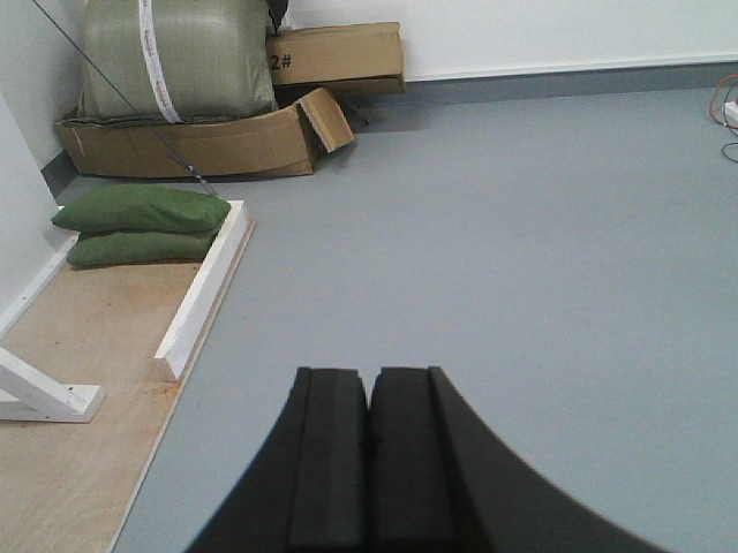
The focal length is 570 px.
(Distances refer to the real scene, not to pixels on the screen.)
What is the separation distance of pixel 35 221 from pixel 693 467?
5.749ft

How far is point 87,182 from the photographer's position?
221.0 centimetres

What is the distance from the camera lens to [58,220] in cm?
167.6

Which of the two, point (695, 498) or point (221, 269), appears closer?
point (695, 498)

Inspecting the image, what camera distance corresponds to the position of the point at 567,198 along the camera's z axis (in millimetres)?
1786

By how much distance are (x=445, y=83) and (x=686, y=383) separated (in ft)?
5.226

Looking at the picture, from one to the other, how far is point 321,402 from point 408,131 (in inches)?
87.92

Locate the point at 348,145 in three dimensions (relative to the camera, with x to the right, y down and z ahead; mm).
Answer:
(-76, -445, 2245)

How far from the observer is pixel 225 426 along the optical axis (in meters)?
1.227

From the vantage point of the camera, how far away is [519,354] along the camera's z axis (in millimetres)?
1306

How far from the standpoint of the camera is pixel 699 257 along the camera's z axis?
1.509 metres

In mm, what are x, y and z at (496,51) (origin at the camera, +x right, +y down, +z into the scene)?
(514, -834, 2306)

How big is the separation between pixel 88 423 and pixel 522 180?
1433mm

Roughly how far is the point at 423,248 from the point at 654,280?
603 millimetres

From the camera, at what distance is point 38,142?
6.796 feet

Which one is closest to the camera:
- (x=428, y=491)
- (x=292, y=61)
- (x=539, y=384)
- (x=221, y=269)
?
(x=428, y=491)

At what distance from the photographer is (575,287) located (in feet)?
4.806

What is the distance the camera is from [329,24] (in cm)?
228.2

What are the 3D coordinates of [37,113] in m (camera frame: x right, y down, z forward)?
(-1.184, -0.522, 2.068)

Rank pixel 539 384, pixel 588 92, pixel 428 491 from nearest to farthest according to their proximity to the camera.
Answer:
pixel 428 491 < pixel 539 384 < pixel 588 92

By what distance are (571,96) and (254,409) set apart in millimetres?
1858

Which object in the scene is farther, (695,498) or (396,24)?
(396,24)

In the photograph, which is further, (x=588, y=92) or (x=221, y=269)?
(x=588, y=92)
